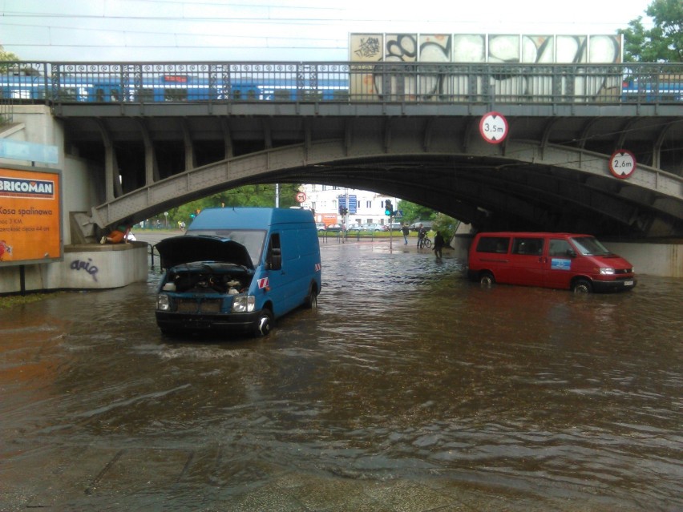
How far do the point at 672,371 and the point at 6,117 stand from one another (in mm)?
16781

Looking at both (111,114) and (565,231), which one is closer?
(111,114)

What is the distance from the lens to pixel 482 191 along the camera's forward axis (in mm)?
26844

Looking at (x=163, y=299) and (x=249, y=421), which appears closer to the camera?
(x=249, y=421)

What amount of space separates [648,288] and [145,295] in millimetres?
15673

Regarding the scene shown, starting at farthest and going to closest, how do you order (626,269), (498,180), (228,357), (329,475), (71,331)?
(498,180) → (626,269) → (71,331) → (228,357) → (329,475)

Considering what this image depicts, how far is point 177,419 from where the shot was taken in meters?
5.54

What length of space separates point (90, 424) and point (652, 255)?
21.8 metres

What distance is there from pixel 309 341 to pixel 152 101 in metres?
10.4

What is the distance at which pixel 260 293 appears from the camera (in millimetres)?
9148

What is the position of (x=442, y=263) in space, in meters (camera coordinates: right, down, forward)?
(5.24, 0.38, 27.78)

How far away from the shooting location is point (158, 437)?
5.04 m

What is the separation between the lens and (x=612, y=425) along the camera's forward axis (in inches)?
212

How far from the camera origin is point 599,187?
20.9 metres

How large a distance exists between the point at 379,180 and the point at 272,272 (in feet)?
62.9

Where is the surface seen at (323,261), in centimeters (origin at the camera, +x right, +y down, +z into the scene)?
(-96, 30, 2839)

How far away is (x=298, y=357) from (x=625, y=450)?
15.3 feet

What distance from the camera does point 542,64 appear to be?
56.2ft

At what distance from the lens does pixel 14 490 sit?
394cm

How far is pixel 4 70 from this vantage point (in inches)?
619

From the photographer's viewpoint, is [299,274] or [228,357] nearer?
[228,357]

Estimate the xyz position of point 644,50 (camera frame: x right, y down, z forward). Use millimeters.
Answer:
(20145, -13715, 35500)

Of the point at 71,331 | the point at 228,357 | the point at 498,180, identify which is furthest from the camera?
the point at 498,180
